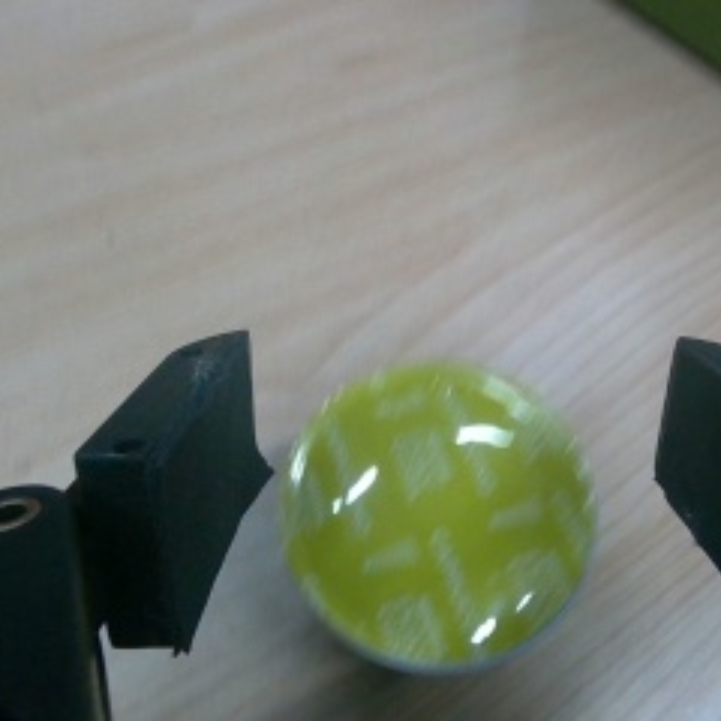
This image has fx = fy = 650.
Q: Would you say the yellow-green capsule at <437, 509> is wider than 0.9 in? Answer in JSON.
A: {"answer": true}
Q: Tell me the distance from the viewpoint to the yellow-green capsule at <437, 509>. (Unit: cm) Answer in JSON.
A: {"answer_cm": 10.8}
